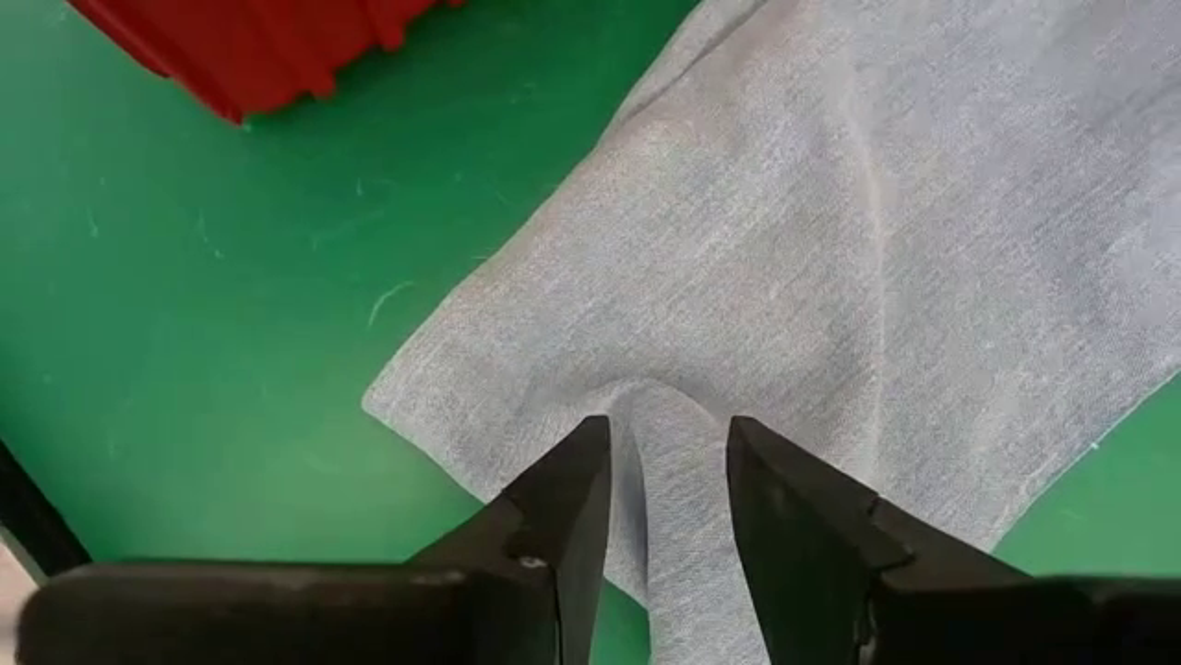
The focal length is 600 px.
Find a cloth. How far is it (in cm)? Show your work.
Location: (851, 248)
Endpoints: (637, 88), (1069, 464)
Size in pixels = √((1069 − 637)² + (464 − 88)²) = 573 px
Physical size ≈ 21.6 cm
Depth = focal length × physical size / size in pixels = 600 × 21.6 / 573 = 22.6 cm
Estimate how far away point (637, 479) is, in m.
0.21
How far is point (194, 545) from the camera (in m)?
0.20
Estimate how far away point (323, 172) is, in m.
0.23
